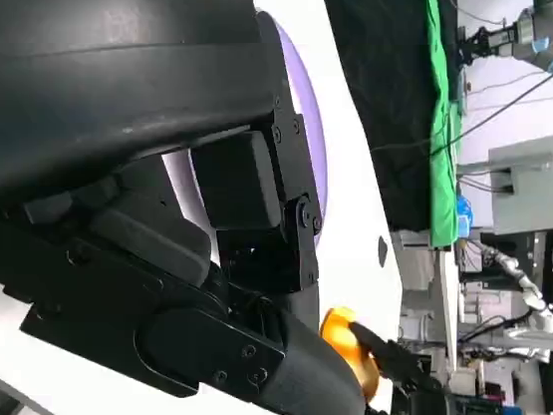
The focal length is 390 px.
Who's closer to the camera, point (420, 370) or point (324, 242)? Point (420, 370)
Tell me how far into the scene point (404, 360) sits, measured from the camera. 13.5 inches
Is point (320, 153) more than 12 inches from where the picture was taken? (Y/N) Y
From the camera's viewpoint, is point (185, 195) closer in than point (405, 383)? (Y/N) Y
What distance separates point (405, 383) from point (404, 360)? 0.9 inches
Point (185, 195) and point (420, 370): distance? 9.9 inches
